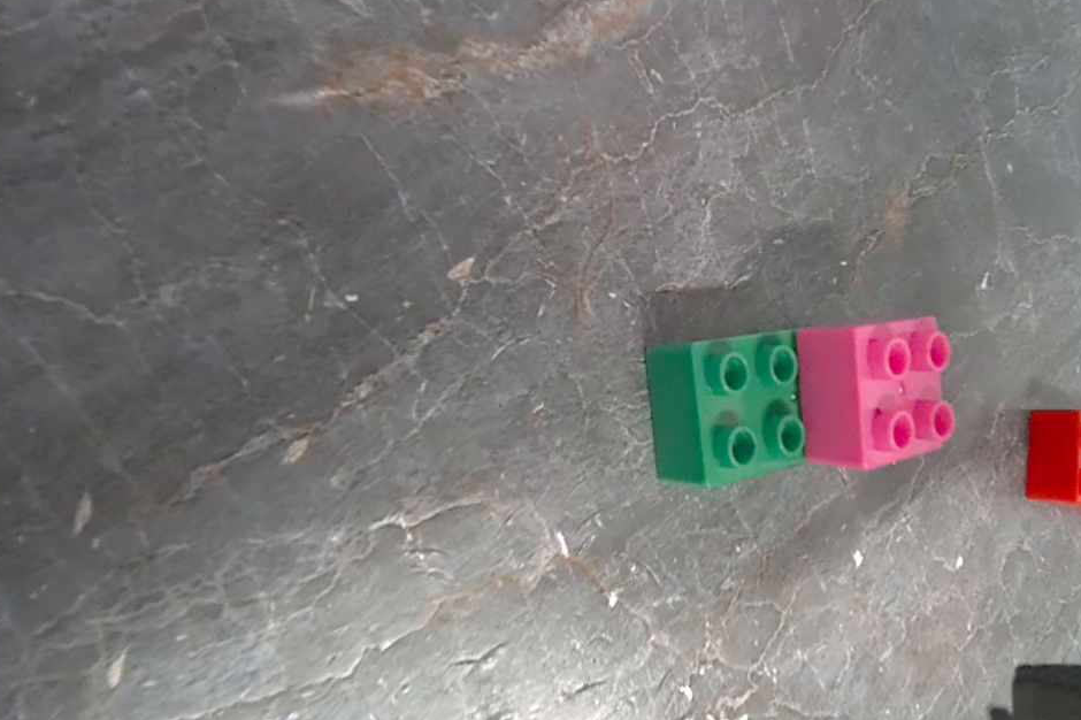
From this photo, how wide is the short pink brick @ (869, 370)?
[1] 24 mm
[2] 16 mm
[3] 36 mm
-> [3]
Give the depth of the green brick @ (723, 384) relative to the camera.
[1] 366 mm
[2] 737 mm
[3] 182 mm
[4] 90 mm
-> [3]
